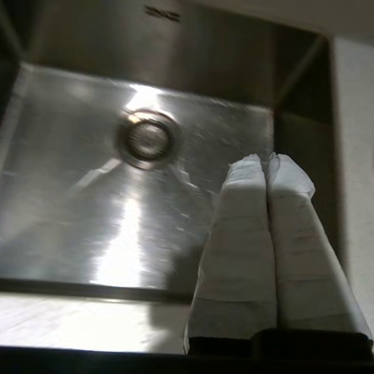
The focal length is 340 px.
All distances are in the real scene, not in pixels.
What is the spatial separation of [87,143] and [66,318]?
0.36 m

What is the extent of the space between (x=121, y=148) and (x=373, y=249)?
44.3 centimetres

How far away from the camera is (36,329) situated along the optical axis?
0.31 meters

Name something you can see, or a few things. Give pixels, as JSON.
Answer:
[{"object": "sink", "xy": [67, 218]}]

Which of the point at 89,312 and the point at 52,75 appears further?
the point at 52,75

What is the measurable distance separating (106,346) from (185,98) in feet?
1.60

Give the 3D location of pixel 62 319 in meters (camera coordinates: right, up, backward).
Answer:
(-0.111, -0.120, -0.318)

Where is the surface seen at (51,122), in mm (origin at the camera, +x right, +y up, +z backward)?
(-236, 114, -624)

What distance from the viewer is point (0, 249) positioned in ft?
1.76

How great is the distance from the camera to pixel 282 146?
61.0cm

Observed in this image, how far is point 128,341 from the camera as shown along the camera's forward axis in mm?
319

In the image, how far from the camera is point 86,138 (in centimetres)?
62.2

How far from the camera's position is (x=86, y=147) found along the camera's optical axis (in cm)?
61.6

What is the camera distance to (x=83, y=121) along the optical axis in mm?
631

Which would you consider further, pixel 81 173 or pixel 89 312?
pixel 81 173

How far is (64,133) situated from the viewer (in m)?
0.62

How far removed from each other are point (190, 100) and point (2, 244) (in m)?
0.41
